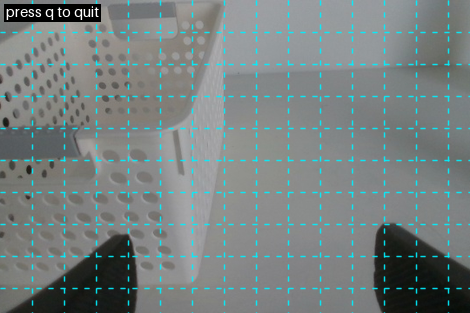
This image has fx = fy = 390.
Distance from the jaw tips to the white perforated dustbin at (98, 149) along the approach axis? 10 cm.
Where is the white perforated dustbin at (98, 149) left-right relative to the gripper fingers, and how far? 8 cm to the left.
